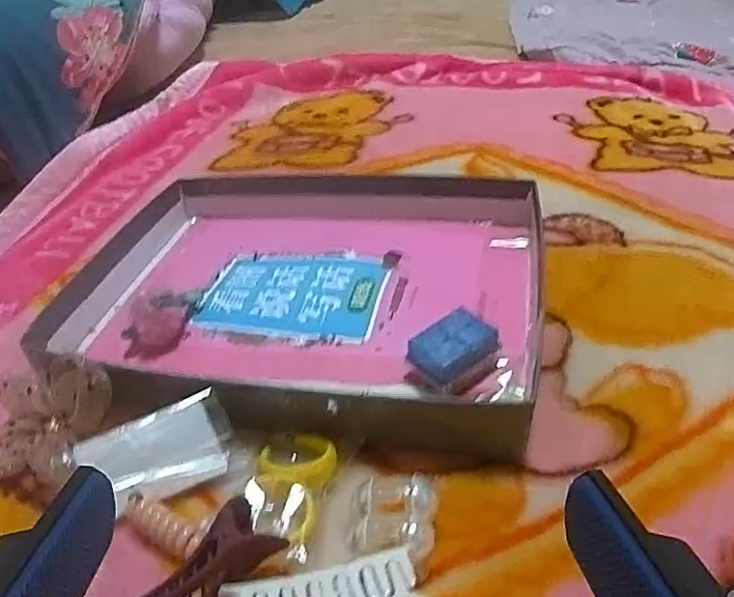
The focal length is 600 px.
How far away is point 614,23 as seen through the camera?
93.5 cm

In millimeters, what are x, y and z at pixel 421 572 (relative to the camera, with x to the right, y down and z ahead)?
(24, 115, 230)

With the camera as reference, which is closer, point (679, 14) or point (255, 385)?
point (255, 385)

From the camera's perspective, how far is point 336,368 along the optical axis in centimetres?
33.7

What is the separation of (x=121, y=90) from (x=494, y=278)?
662 mm

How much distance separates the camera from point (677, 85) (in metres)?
0.650

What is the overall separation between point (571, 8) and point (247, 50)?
0.665m

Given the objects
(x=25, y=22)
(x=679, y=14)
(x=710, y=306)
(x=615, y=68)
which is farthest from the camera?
(x=679, y=14)

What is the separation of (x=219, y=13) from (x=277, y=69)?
2.334ft

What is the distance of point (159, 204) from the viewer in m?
0.474

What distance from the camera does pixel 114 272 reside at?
419 millimetres

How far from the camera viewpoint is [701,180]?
47.4 cm

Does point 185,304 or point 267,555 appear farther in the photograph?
point 185,304

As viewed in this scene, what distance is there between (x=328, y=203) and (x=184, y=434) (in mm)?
252

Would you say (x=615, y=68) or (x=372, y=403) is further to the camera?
(x=615, y=68)

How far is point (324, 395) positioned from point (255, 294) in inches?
5.68

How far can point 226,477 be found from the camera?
28.2cm

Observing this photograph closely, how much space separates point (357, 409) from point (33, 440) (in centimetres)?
18.2

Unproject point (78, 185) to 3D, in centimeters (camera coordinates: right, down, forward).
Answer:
(-32.5, -13.0, 60.8)

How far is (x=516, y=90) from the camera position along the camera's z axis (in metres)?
0.676

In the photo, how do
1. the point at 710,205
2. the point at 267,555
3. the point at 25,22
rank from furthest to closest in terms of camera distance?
the point at 25,22, the point at 710,205, the point at 267,555

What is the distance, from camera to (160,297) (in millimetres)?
363

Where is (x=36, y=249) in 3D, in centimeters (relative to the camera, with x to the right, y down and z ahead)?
(-32.2, -5.0, 51.5)
